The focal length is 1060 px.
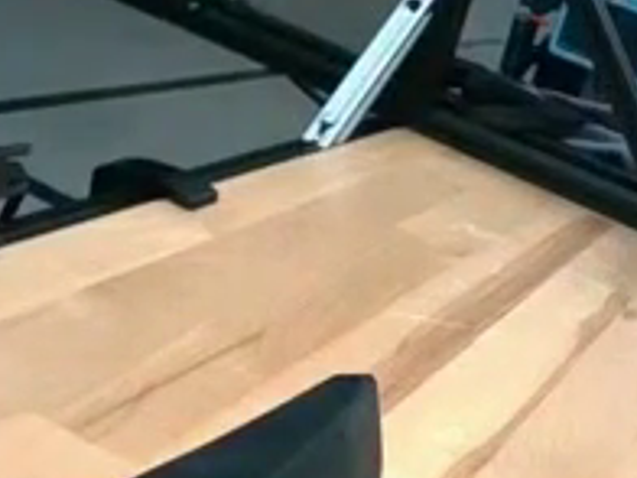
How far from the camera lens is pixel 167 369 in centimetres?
44.1

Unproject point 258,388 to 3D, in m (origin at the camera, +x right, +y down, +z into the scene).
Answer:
(-0.022, 0.060, 0.441)

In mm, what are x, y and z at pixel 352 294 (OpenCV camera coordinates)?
(19, 28, 539)

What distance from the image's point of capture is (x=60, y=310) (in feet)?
1.515

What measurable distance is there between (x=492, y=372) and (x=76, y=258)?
0.194m

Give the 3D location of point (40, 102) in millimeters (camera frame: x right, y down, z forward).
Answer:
(-736, -378, 3165)

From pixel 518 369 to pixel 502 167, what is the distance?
1.044ft

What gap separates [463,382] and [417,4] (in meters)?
0.382

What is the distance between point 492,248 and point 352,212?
8.7 centimetres

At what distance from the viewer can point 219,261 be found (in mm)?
539

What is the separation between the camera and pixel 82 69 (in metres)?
3.526

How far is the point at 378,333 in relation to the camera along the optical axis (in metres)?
0.506

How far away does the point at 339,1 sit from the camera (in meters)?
1.006

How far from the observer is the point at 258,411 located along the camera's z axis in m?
0.426

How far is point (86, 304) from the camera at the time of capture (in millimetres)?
471

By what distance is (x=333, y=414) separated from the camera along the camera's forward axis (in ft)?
0.307

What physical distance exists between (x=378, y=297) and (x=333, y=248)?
51 millimetres
